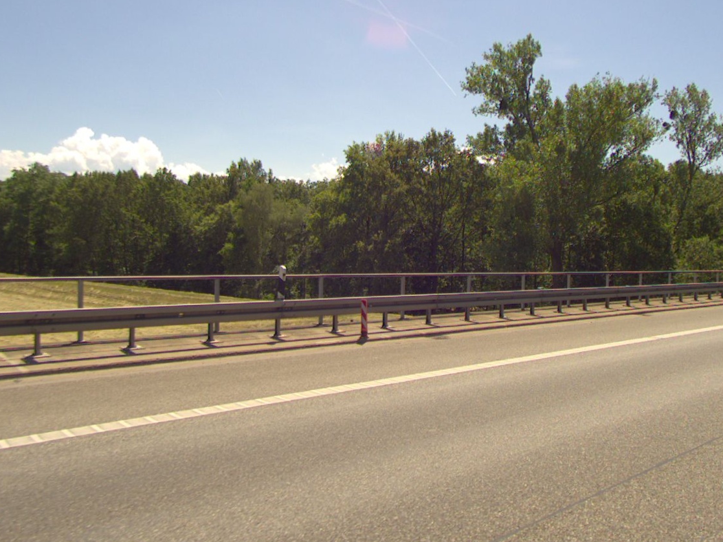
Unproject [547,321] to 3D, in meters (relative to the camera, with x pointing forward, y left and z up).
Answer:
(15.39, -4.45, -1.17)

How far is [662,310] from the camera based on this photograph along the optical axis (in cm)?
1908

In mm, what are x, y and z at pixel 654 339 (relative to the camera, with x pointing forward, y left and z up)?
(12160, -5517, -1244)

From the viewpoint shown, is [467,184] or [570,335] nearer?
[570,335]

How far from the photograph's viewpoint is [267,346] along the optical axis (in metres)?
10.3

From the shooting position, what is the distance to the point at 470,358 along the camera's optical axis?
967cm

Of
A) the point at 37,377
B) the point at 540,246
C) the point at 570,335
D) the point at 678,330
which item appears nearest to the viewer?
the point at 37,377

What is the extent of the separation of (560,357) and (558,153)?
2340 inches

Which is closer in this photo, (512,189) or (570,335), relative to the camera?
(570,335)

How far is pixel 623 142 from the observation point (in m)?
72.5

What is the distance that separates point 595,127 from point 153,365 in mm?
71286

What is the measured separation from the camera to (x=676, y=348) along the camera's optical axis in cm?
1085

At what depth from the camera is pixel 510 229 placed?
79.7 meters

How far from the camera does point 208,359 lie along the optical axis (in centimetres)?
941

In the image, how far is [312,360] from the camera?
30.8 feet

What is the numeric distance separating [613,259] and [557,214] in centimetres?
1252

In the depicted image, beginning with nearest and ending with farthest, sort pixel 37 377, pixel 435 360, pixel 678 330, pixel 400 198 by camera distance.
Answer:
pixel 37 377 < pixel 435 360 < pixel 678 330 < pixel 400 198

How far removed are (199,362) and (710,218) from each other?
258 feet

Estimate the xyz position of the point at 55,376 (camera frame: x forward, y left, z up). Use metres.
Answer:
(8.00, 3.81, -1.26)

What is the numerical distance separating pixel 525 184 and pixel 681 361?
55.7 m

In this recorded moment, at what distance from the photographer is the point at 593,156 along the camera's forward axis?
214 ft

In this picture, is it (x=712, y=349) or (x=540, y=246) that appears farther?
(x=540, y=246)

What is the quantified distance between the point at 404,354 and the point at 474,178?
235 ft
